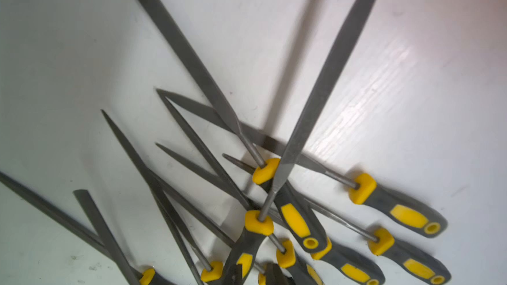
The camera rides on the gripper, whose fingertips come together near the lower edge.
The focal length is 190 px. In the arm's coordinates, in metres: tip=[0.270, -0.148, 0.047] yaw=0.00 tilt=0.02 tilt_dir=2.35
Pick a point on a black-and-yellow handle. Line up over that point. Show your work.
Black-and-yellow handle: pixel (405, 209)
Going straight down, the gripper lands at: (256, 239)
Error right in the image ≈ 0.085 m
Error up in the image ≈ 0.017 m
Image right, in the arm's axes = (cos(yaw), sin(yaw)) = (cos(0.00), sin(0.00)) = (1.000, 0.000)
Image up, in the arm's axes = (-sin(yaw), cos(yaw)) = (0.000, 1.000)
Move = error right · image right + error up · image up = 0.085 · (1.000, 0.000) + 0.017 · (0.000, 1.000) = (0.085, 0.017) m
New position = tip + move = (0.270, -0.148) + (0.085, 0.017) = (0.355, -0.131) m
Distance to move = √(0.085² + 0.017²) = 0.087 m
Lined up before the move (within 0.02 m)? 0.087 ≥ 0.02, so no
